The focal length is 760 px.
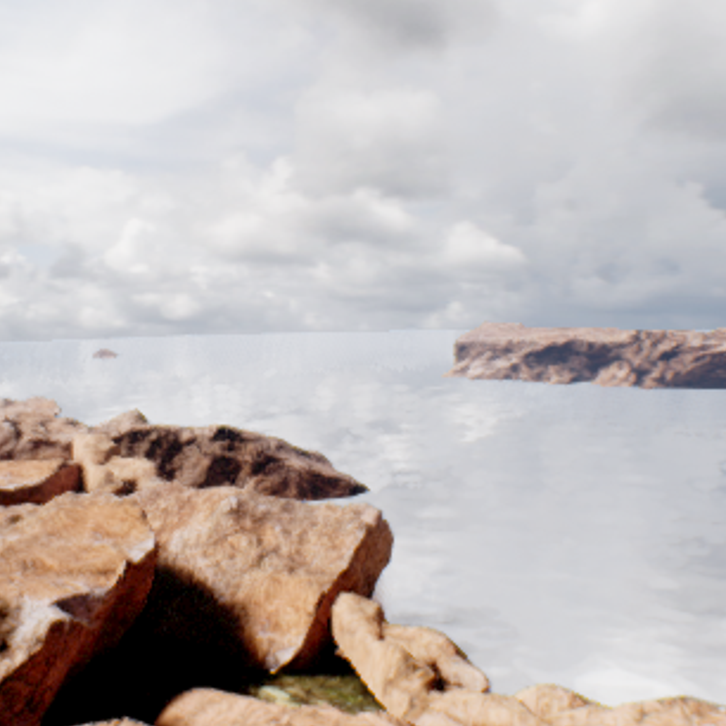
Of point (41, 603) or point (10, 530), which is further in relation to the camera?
point (10, 530)

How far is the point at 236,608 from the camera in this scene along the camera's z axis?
199 ft

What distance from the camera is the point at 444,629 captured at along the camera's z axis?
68.0 meters

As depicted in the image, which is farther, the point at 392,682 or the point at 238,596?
the point at 238,596

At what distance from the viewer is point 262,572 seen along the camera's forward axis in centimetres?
6388

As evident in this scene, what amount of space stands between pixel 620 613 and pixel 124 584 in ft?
146

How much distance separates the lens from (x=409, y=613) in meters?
70.9

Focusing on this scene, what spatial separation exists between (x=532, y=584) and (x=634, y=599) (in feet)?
27.7

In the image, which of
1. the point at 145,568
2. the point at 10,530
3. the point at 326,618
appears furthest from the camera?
the point at 326,618

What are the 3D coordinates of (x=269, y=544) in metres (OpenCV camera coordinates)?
(-9.21, 16.11, 69.66)

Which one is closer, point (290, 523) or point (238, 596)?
point (238, 596)

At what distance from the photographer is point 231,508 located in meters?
72.3

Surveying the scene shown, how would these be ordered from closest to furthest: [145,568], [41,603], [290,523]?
[41,603] → [145,568] → [290,523]

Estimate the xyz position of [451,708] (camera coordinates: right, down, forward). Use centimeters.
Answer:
(441, 2037, 4996)

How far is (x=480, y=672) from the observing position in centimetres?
5566

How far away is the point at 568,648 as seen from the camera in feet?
217

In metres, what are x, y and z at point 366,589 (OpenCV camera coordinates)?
(-0.75, 19.87, 71.37)

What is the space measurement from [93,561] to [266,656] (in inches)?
594

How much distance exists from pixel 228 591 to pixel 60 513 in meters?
15.4

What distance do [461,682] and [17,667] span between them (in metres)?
30.0

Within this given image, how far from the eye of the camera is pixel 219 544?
70576 millimetres

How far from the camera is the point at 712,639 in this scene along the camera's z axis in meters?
69.3

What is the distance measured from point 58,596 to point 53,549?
37.9 feet
